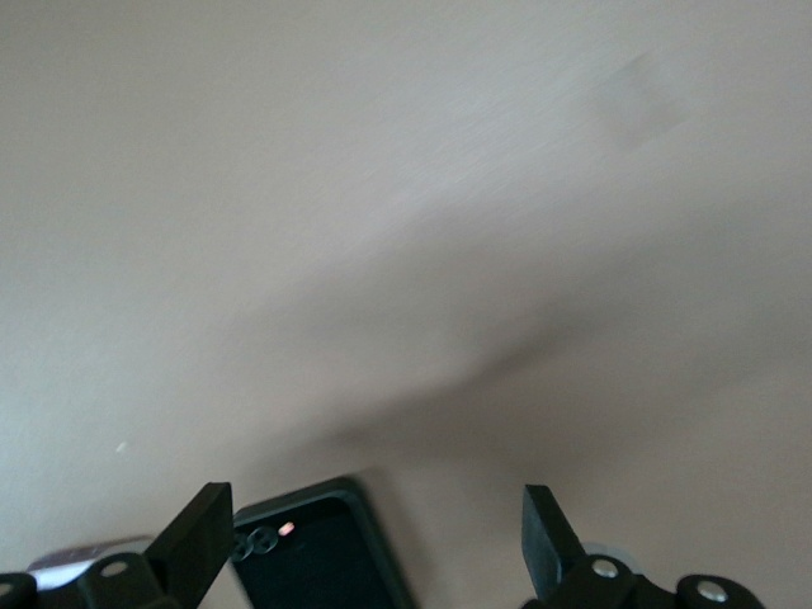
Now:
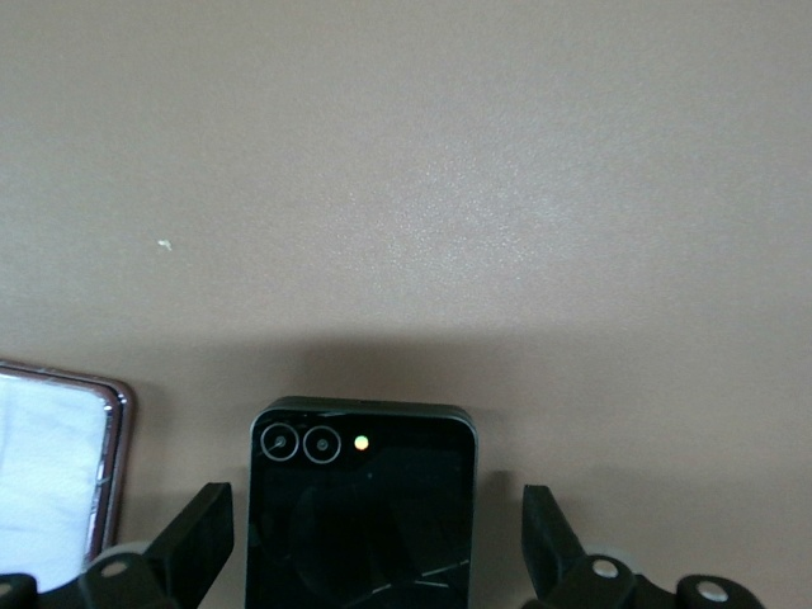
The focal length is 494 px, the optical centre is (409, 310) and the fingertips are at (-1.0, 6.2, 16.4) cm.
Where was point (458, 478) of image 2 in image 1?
[352, 530]
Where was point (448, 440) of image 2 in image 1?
[336, 509]
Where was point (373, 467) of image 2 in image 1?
[300, 541]
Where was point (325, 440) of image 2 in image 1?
[265, 536]
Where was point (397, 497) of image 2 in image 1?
[323, 554]
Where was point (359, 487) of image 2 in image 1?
[298, 556]
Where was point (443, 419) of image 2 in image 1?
[325, 498]
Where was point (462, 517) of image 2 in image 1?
[366, 552]
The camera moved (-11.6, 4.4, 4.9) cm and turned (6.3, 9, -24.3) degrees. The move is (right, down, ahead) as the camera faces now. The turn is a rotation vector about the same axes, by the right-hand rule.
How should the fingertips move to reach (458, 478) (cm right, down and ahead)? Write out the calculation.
In image 1: (352, 530)
Lens distortion: small
Without the rotation = (352, 530) rotated by (-6.3, -9, 24.3) degrees = (160, 544)
Disparity in x = 160 - 458 = -298 px
Pixels from centre = 160 - 409 = -249 px
Depth = (focal length * move right - pixels from centre * move ahead) / disparity = (494 * (-11.6) - (-249) * 4.9) / (-298) = (-5730.4 - (-1220.1)) / (-298) = -4510.3 / (-298) = 15.1 cm
Right of the camera = (x - centre x) * depth / focal length = (458 - 409) * 15.1 / 494 = 1.5 cm
Down from the camera = (y - centre y) * depth / focal length = (478 - 310) * 15.1 / 494 = 5.1 cm
From the fingertips = (right, down, depth) - fingertips = (1.5, 5.1, 15.1) - (-1.0, 6.2, 16.4) = (2.5, -1.1, -1.3) cm
Would the fingertips close on that exact spot? maybe
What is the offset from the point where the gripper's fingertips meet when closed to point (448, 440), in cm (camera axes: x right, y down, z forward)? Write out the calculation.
In image 1: (336, 509)
Lens distortion: small
Without the rotation = (336, 509) rotated by (-6.3, -9, 24.3) degrees = (154, 515)
Disparity in x = 154 - 448 = -294 px
Pixels from centre = 154 - 409 = -255 px
Depth = (focal length * move right - pixels from centre * move ahead) / disparity = (494 * (-11.6) - (-255) * 4.9) / (-294) = (-5730.4 - (-1249.5)) / (-294) = -4480.9 / (-294) = 15.2 cm
Right of the camera = (x - centre x) * depth / focal length = (448 - 409) * 15.2 / 494 = 1.2 cm
Down from the camera = (y - centre y) * depth / focal length = (440 - 310) * 15.2 / 494 = 4.0 cm
From the fingertips = (right, down, depth) - fingertips = (1.2, 4.0, 15.2) - (-1.0, 6.2, 16.4) = (2.2, -2.2, -1.2) cm
Would the fingertips close on that exact spot? no
